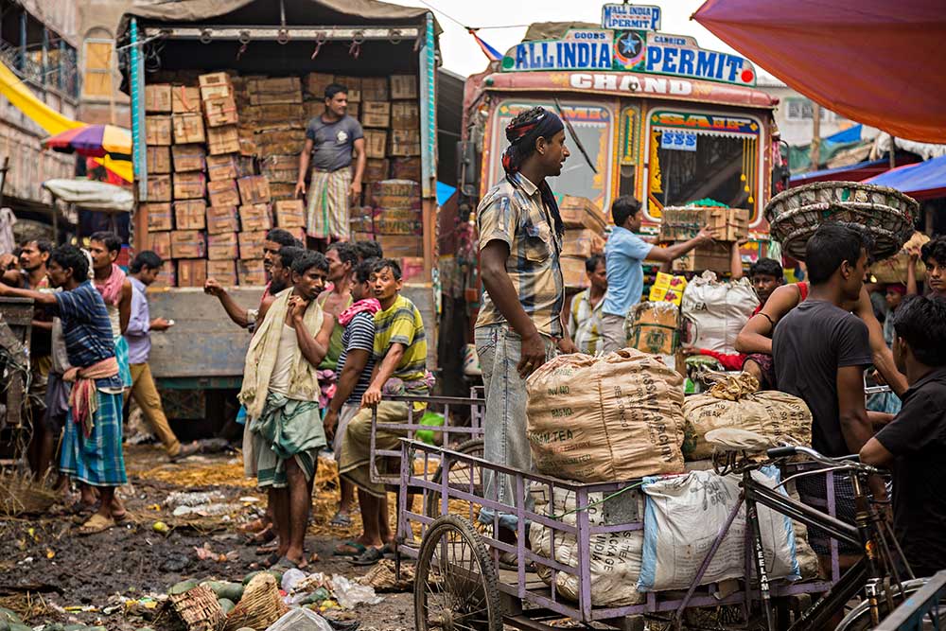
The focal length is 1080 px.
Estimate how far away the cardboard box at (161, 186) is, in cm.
1172.7
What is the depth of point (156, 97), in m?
11.781
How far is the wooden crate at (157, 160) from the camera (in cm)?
1177.3
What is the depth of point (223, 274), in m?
11.742
